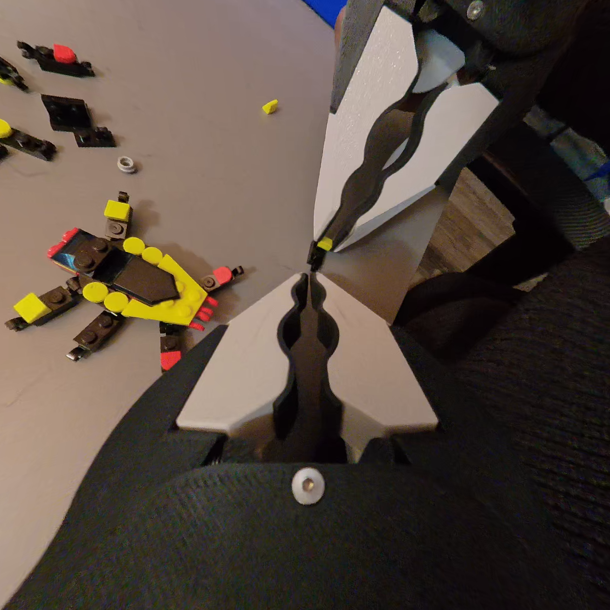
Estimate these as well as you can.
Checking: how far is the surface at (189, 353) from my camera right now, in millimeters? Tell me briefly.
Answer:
The surface at (189, 353) lies at roughly 85 millimeters from the camera.
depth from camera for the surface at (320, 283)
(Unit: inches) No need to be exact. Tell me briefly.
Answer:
The surface at (320, 283) appears at a camera distance of 5 inches.
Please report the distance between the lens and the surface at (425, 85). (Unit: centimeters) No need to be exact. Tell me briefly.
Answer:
Looking through the camera, the surface at (425, 85) is about 14 centimeters away.
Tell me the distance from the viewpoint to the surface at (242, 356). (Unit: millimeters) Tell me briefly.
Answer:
Along the camera's viewing axis, the surface at (242, 356) is 83 millimeters out.
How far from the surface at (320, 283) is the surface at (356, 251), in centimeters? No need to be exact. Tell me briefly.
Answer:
The distance of the surface at (356, 251) from the surface at (320, 283) is about 8 centimeters.
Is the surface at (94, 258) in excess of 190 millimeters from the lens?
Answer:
No.
